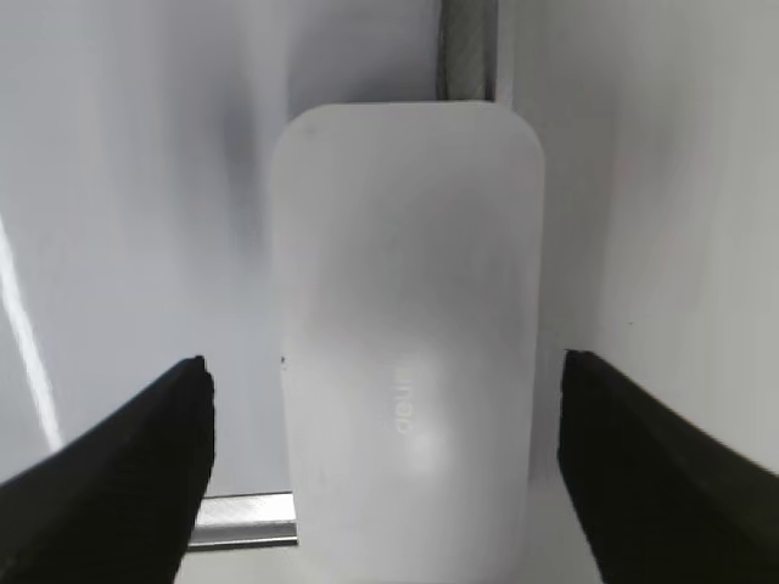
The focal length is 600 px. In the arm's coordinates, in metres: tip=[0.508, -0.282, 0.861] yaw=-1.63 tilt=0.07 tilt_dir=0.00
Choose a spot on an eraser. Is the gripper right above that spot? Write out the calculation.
Eraser: at (408, 330)
Where the gripper would land: (385, 341)
Gap right in the picture: about 0.006 m
Gap up in the picture: about 0.003 m
Picture right, in the arm's axes = (cos(yaw), sin(yaw)) = (cos(-1.63), sin(-1.63)) = (-0.059, -0.998)
Picture up, in the arm's axes = (-sin(yaw), cos(yaw)) = (0.998, -0.059)
Move = gap right * picture right + gap up * picture up = 0.006 * (-0.059, -0.998) + 0.003 * (0.998, -0.059) = (0.003, -0.006) m
Target = tip + move = (0.508, -0.282) + (0.003, -0.006) = (0.511, -0.288) m
Distance to move = sqrt(0.003^2 + (-0.006)^2) = 0.007 m
Lined up (within 0.02 m)? 0.007 < 0.02, so yes
